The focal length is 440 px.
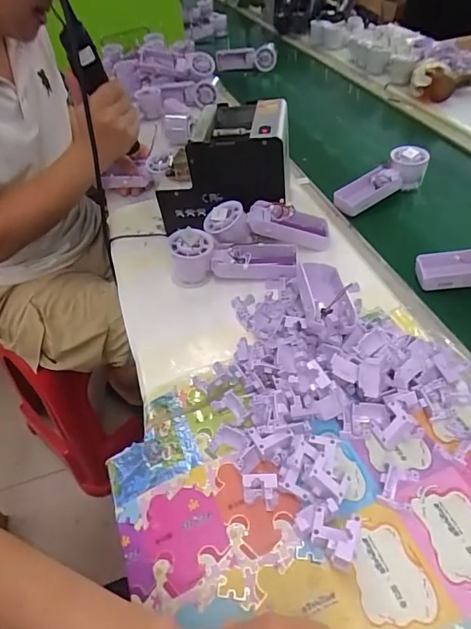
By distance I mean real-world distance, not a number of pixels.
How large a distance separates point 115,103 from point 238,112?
18.9cm

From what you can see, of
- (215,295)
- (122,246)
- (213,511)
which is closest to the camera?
(213,511)

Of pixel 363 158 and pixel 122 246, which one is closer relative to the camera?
pixel 122 246

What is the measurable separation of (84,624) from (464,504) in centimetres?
29.5

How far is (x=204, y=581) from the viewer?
1.109 feet

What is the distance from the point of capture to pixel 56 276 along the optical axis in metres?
0.862

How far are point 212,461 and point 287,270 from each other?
10.08 inches

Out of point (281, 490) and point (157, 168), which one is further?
point (157, 168)

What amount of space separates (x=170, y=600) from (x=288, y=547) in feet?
0.324

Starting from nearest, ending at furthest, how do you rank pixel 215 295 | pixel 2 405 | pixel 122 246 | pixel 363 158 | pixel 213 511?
pixel 213 511
pixel 215 295
pixel 122 246
pixel 363 158
pixel 2 405

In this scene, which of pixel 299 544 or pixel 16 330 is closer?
pixel 299 544

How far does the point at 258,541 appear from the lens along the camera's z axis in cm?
35.3

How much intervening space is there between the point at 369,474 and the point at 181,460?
17.1 cm

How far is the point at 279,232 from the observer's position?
1.895ft

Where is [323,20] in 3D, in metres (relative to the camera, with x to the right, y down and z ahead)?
(0.289, -0.966, 1.439)

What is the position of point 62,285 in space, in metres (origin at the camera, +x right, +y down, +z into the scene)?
(-0.328, -0.055, 0.833)

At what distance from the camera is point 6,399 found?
147.8 centimetres

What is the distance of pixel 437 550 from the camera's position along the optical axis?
0.334m

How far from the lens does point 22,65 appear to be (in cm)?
74.3

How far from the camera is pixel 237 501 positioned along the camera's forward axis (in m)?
0.376

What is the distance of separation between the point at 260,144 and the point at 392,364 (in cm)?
31.8

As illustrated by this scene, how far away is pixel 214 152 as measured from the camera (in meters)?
0.567

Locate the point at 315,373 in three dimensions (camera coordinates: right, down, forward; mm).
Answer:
(74, 55, 409)
